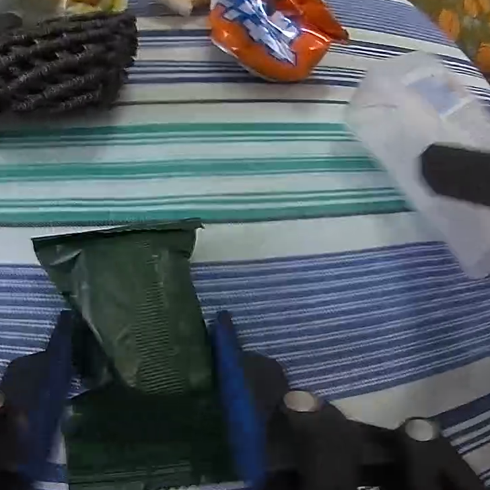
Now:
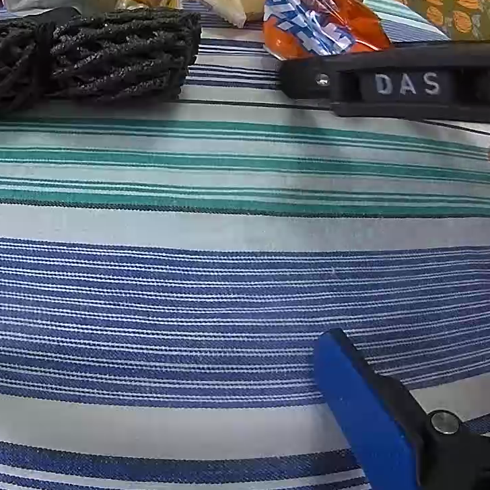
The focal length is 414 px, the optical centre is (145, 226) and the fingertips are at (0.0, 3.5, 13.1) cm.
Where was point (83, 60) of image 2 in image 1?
[16, 80]
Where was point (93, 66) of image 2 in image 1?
[27, 85]
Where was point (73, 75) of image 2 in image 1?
[10, 94]
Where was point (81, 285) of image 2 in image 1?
[28, 305]
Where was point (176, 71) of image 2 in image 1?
[108, 83]
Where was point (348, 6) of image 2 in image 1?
out of view
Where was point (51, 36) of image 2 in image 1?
out of view
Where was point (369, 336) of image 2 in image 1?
[305, 344]
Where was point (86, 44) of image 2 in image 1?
[18, 64]
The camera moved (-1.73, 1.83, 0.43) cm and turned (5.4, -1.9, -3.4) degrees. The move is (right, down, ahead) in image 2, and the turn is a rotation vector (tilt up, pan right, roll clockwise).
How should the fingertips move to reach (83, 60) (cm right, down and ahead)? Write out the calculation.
In image 1: (16, 80)
Lens distortion: large, but it mostly cancels out here
With the camera's turn undone = (16, 80) rotated by (-5.4, 1.9, 3.4) degrees = (42, 117)
Parallax in y = 117 - 60 = 57 px
Pixels from centre = 117 - 226 = -109 px
Depth = (focal length * move down - pixels from centre * move ahead) / parallax = (414 * 1.83 - (-109) * 0.43) / 57 = (757.62 - (-46.87)) / 57 = 804.49 / 57 = 14.1 cm
Right of the camera ~ -2.3 cm
Down from the camera ~ -6.0 cm
From the fingertips = (right, down, depth) - fingertips = (-2.3, -6.0, 14.1) - (0.0, 3.5, 13.1) = (-2.3, -9.5, 1.0) cm
Is that point where the fingertips would close? no
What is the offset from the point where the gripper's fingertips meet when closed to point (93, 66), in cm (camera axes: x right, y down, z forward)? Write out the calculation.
In image 1: (27, 85)
Lens distortion: large, but it mostly cancels out here
With the camera's turn undone = (27, 85) rotated by (-5.4, 1.9, 3.4) degrees = (52, 122)
Parallax in y = 122 - 66 = 56 px
Pixels from centre = 122 - 226 = -104 px
Depth = (focal length * move down - pixels from centre * move ahead) / parallax = (414 * 1.83 - (-104) * 0.43) / 56 = (757.62 - (-44.72)) / 56 = 802.34 / 56 = 14.3 cm
Right of the camera ~ -1.9 cm
Down from the camera ~ -5.8 cm
From the fingertips = (right, down, depth) - fingertips = (-1.9, -5.8, 14.3) - (0.0, 3.5, 13.1) = (-1.9, -9.3, 1.2) cm
Is that point where the fingertips would close? no
